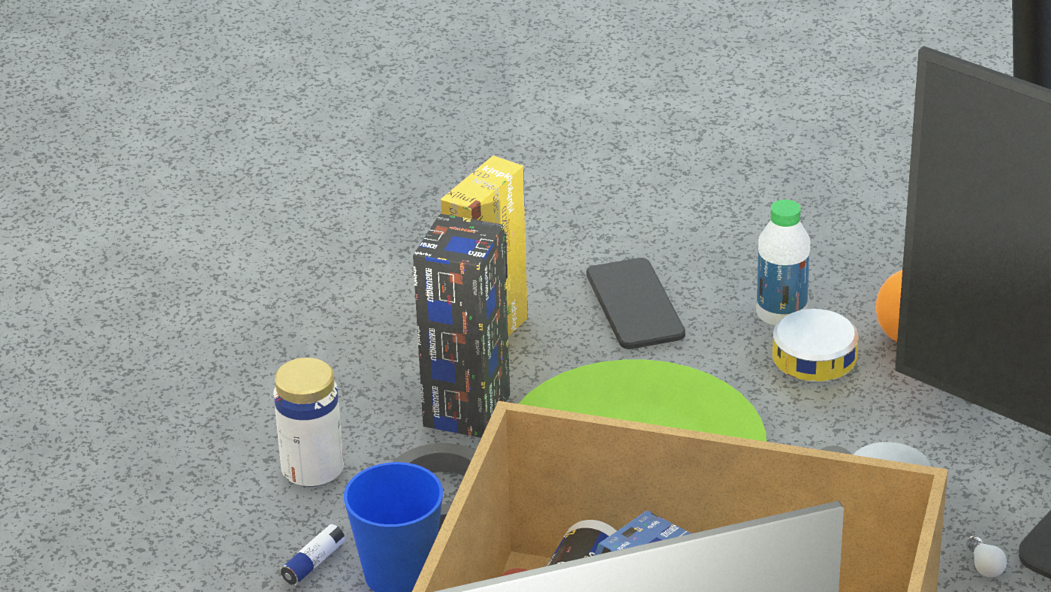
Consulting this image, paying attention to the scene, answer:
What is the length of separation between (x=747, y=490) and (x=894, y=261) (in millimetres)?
559

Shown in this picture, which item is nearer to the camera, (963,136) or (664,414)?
(963,136)

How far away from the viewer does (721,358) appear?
2.690 m

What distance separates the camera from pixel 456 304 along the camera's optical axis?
2.509m

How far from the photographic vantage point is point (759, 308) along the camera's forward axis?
2739mm

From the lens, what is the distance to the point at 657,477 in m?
2.358

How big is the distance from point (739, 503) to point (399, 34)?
106.7 cm

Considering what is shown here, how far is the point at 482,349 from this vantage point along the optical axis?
2530mm

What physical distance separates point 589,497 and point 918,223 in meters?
0.387

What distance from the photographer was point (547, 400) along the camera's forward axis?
2.621 metres

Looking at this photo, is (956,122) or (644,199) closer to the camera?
(956,122)

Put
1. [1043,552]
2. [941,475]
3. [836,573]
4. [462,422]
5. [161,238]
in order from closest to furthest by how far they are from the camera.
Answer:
[836,573] → [941,475] → [1043,552] → [462,422] → [161,238]

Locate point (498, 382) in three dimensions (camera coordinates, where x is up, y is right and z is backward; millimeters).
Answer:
(-85, -27, -2601)

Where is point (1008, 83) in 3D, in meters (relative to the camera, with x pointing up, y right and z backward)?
(0.181, 0.412, -2.270)

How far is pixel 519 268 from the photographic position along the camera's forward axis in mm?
2703

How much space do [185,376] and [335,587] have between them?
0.360 meters

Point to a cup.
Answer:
(393, 522)

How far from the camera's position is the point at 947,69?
2.304 metres

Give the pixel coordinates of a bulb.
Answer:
(986,557)
